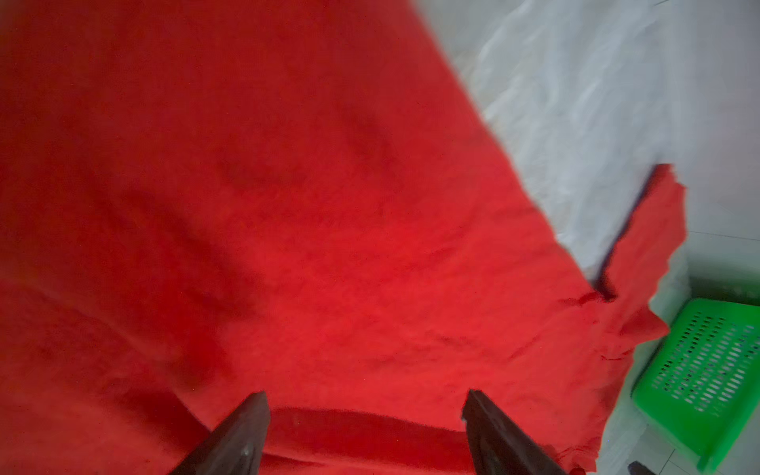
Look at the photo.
In the wrist camera's image, what's the vertical gap between the red cloth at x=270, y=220 and the gripper's pointing direction, in m? Answer in JSON. Use signs: + is down. Answer: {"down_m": -0.049}
Still short of the red cloth after the jaws advance 0.017 m straight ahead? Answer in JSON. Answer: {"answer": true}
What left-right shift would put the TCP in line with the red cloth, in m? Answer in JSON. Positive means right. Answer: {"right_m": -0.039}
